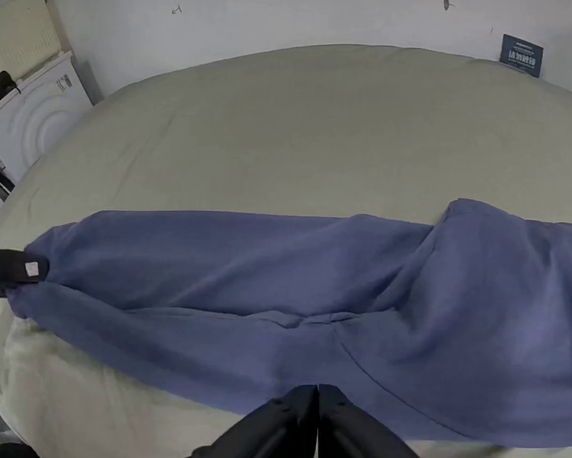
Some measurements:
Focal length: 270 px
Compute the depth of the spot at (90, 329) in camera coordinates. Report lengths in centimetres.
I'd estimate 19.5 centimetres.
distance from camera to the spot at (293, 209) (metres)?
About 0.244 metres.
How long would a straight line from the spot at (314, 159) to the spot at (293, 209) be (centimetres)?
The distance is about 7.9 centimetres.
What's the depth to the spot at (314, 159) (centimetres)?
Depth: 29.0 centimetres.
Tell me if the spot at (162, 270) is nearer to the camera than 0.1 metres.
nope
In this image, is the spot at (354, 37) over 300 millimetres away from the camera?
yep
